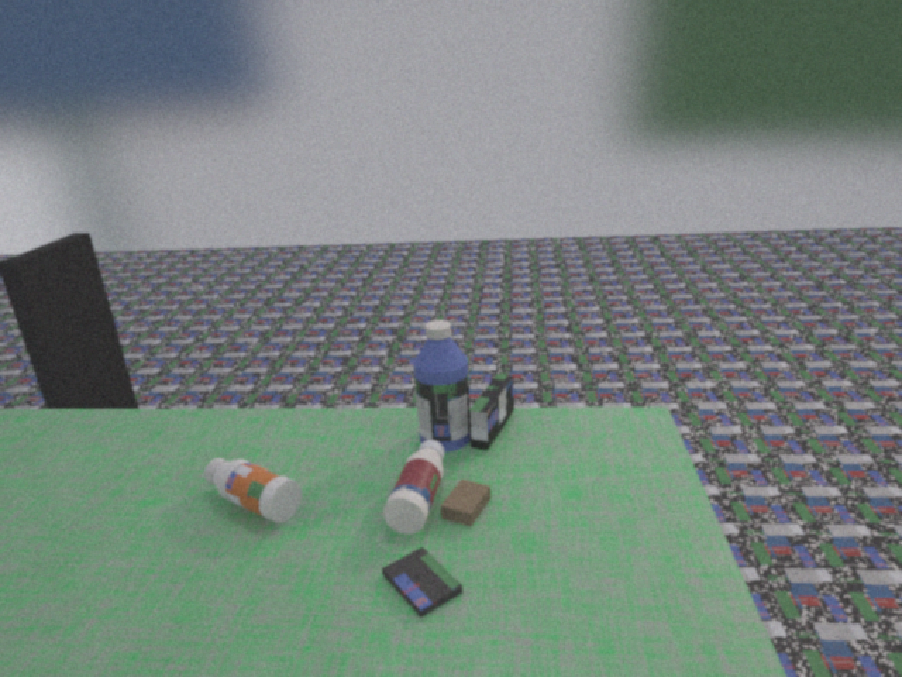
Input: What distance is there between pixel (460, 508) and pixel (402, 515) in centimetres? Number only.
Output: 6.1
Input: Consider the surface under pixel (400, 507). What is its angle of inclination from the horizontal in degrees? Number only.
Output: 89
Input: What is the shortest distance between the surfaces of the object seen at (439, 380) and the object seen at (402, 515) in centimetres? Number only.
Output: 3.2
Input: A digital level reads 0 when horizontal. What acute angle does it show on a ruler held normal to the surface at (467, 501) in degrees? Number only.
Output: 89
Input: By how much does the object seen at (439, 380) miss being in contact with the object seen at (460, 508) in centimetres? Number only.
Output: 8.4
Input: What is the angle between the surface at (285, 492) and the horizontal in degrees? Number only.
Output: 89
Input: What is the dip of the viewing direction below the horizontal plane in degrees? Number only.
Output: 23
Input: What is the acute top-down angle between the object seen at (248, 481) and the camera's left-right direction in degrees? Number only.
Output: 33
